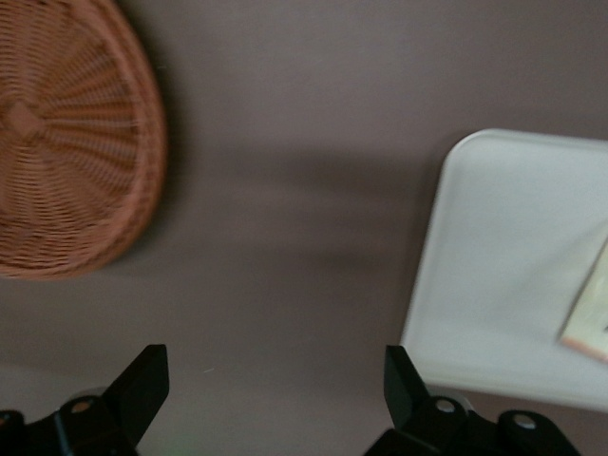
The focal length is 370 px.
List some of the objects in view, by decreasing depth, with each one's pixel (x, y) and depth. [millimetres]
brown wicker basket: [83, 143], 344 mm
white plastic tray: [519, 225], 337 mm

